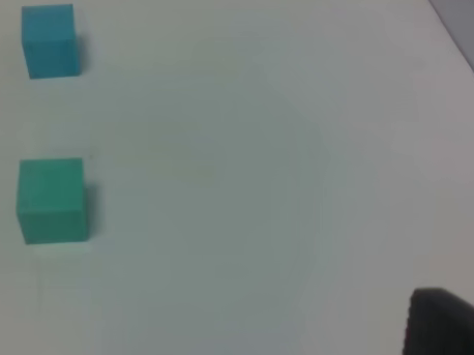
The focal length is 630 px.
1. Where along the depth axis is the green cube @ (52, 199), counting from the camera (centimetres)? No need to be exact.
38cm
2. Say the depth of the blue cube @ (48, 39). (Unit: centimetres) No need to be exact.
47cm
3. Could you tell me the width of the green cube @ (52, 199) (centimetres)? No need to be exact.
4cm
4. Measure the straight-line distance from the blue cube @ (48, 39) to the green cube @ (52, 199). (Unit: centimetres) No need to be exact.
15cm
